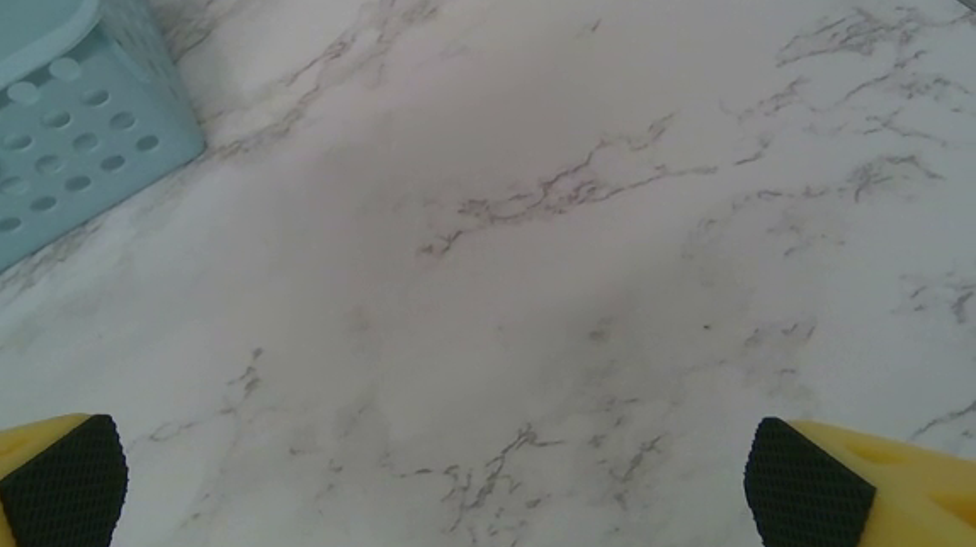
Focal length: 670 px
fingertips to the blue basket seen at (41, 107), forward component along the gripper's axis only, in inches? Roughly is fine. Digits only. 5
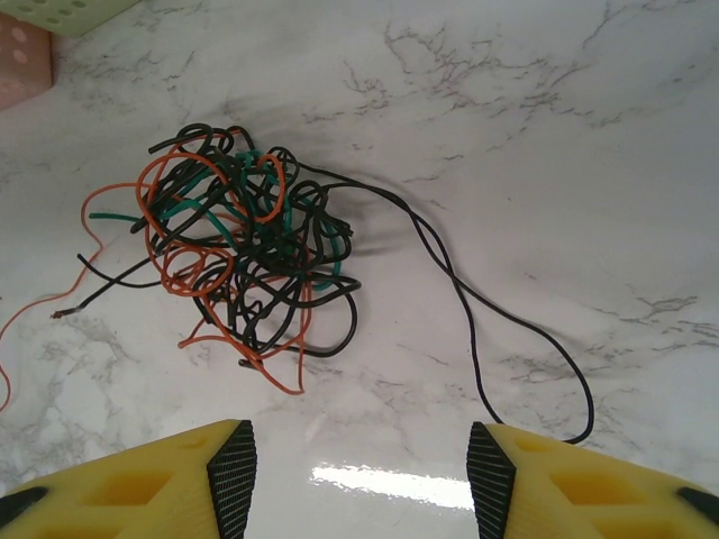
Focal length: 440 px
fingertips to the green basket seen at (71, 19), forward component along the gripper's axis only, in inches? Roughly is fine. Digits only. 10
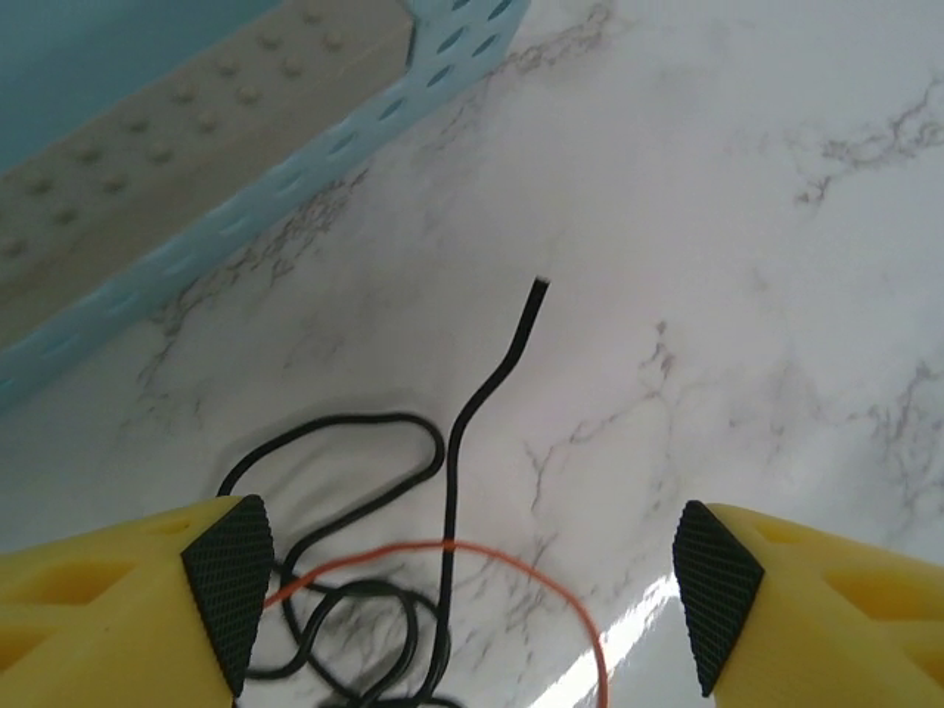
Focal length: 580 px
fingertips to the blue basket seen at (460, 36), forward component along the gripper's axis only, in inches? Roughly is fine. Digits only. 3
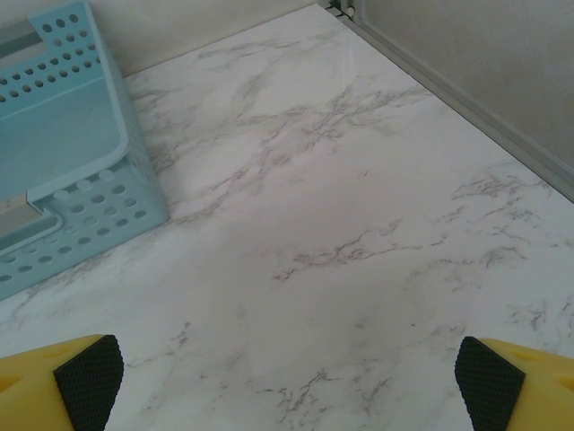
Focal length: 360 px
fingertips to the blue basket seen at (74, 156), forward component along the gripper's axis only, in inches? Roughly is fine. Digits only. 11
